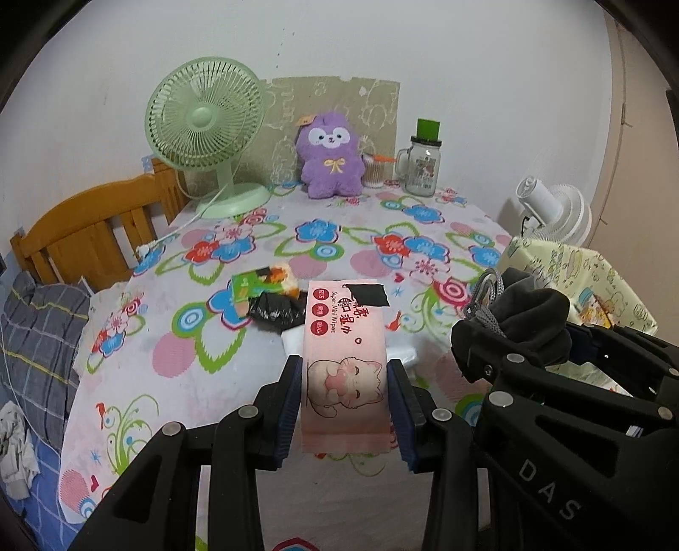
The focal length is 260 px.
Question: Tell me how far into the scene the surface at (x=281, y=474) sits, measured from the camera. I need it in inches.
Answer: 6.1 inches, roughly.

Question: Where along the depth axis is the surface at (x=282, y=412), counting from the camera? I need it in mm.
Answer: Roughly 80 millimetres.

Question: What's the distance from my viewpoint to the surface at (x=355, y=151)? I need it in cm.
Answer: Depth: 51.5 centimetres.

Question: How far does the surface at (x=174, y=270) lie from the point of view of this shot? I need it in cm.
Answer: That's 33.4 centimetres.

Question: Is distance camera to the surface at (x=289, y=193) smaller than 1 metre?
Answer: Yes

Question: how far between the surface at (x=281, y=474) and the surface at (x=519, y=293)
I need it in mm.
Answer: About 192 millimetres apart.

